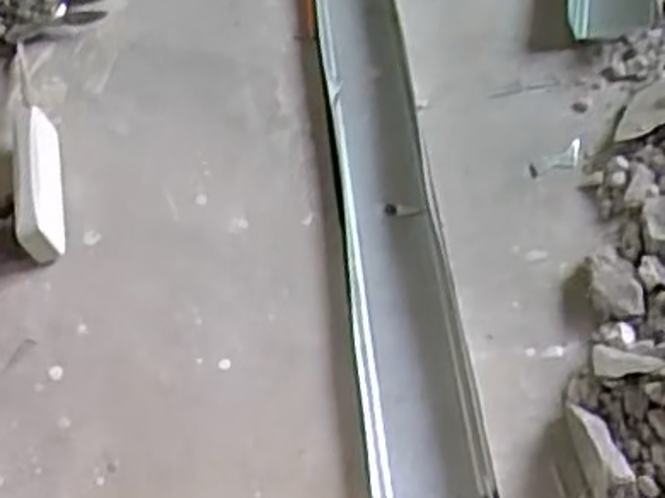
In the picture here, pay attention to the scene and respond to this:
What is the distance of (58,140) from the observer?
0.836 m

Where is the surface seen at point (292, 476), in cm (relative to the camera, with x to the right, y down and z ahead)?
(-2.6, 14.7, 62.4)

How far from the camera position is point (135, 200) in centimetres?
78.2

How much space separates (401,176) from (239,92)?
0.610ft

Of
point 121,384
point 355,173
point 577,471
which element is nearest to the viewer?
point 577,471

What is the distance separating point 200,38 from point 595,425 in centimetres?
53.2

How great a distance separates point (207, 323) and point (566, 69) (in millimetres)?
396

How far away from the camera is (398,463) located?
63.8 centimetres

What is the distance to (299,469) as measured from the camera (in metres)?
0.626

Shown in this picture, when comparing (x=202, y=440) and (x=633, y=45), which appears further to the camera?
(x=633, y=45)

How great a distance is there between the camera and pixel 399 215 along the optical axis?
77.1cm

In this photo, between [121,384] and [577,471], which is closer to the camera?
[577,471]

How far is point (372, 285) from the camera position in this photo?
0.732 metres

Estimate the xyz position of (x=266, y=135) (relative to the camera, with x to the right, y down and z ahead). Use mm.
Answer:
(-58, -99, 835)

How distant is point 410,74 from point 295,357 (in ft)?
0.997

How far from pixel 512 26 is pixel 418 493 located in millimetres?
458

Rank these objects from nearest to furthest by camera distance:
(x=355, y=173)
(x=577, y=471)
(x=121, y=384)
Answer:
1. (x=577, y=471)
2. (x=121, y=384)
3. (x=355, y=173)

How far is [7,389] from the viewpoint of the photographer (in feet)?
2.285

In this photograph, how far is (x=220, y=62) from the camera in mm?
895

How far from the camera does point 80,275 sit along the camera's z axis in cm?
74.8

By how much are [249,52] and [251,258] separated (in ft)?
0.833

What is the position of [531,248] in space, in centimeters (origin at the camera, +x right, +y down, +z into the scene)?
(15.1, -0.1, 72.5)

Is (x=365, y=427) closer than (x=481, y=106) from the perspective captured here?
Yes
